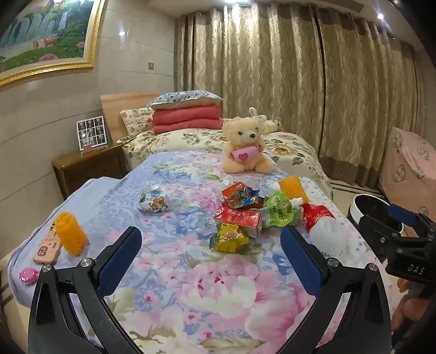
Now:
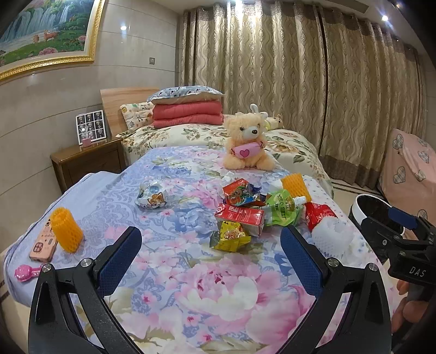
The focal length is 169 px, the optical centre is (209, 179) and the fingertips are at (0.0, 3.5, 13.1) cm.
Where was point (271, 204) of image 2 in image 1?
[269, 206]
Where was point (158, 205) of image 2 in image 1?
[159, 209]
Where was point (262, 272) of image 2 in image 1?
[260, 271]
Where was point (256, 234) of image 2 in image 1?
[254, 235]
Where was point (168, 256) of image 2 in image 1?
[170, 257]
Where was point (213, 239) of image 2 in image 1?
[212, 240]
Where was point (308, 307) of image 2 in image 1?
[307, 305]
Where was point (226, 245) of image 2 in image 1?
[225, 246]
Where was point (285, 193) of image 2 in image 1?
[282, 195]
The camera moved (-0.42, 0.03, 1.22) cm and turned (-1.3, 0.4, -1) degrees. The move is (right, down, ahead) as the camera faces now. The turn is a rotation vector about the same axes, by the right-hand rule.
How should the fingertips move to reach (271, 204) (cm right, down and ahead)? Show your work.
Same point in image 1: (269, 206)
Lens distortion: small
With the camera's turn undone = (269, 206) rotated by (1.3, -0.4, 1) degrees = (267, 203)
Shift in x = 267 - 271 = -4 px, too small to triangulate
Estimated depth ≈ 31.7 cm
Right of the camera ≈ 12.3 cm
Down from the camera ≈ 5.0 cm
From the fingertips = (right, down, depth) - fingertips = (12.3, 5.0, 31.7) - (0.0, 3.5, 13.1) = (12.3, 1.5, 18.6) cm
Would closing now pinch that exact spot? no
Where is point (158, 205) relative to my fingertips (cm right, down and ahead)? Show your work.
Same point in image 1: (159, 209)
Lens distortion: small
With the camera's turn undone = (159, 209) rotated by (1.3, -0.4, 1) degrees = (157, 204)
Shift in x = 157 - 158 = -1 px, too small to triangulate
Estimated depth ≈ 37.1 cm
Right of the camera ≈ -11.8 cm
Down from the camera ≈ 6.1 cm
From the fingertips = (right, down, depth) - fingertips = (-11.8, 6.1, 37.1) - (0.0, 3.5, 13.1) = (-11.8, 2.6, 24.0) cm
Would closing now pinch that exact spot? no
